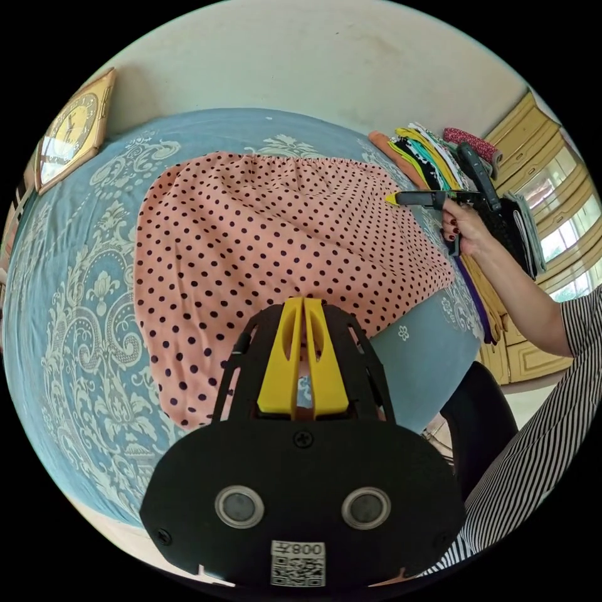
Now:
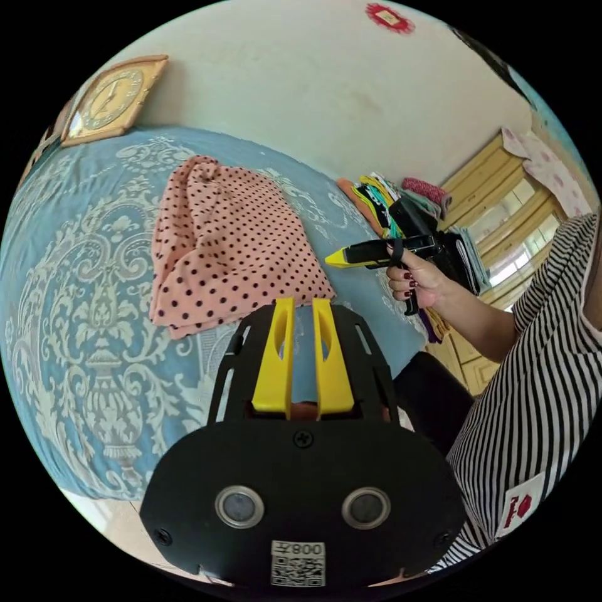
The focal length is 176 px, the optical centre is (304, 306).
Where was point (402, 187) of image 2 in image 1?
[445, 139]
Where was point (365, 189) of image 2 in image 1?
[406, 144]
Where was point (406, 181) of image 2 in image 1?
[447, 132]
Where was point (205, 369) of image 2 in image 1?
hidden
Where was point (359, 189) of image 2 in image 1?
[397, 145]
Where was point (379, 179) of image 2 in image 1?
[421, 131]
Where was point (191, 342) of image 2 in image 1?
hidden
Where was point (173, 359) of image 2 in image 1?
hidden
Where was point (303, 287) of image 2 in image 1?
hidden
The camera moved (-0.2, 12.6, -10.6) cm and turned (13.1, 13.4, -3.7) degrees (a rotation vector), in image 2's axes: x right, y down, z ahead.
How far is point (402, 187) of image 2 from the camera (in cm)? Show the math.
Same point in image 1: (445, 139)
Lens distortion: too large to triangulate
Estimated depth ≈ 131.5 cm
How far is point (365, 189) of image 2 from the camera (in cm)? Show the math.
Same point in image 1: (406, 144)
Lens distortion: too large to triangulate
Estimated depth ≈ 93.2 cm
